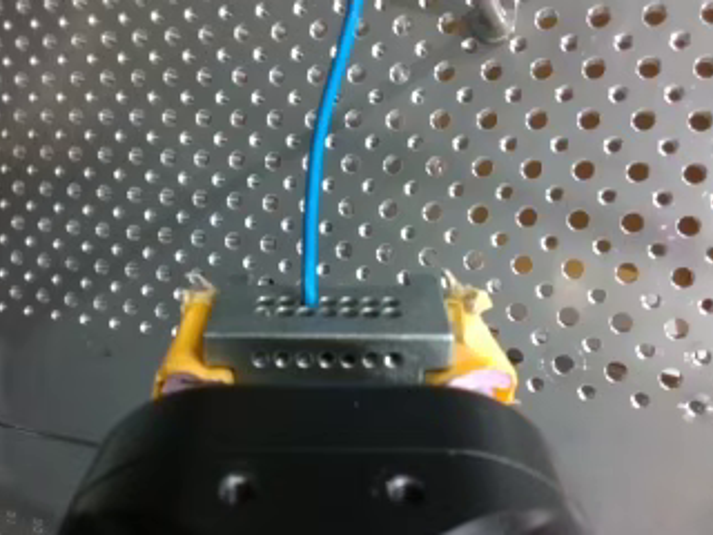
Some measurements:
### Looking at this photo, is the spot at pixel <502, 375> or the spot at pixel <70, 442> farther from where the picture was taken?
the spot at pixel <70, 442>

### The spot at pixel <47, 366> and the spot at pixel <671, 228>: which of them is farther from the lens?
the spot at pixel <47, 366>

### Along the viewing direction, how far away is the spot at pixel <330, 177>?
31.9 cm

### Range to the spot at pixel <197, 54>?
34.2 cm

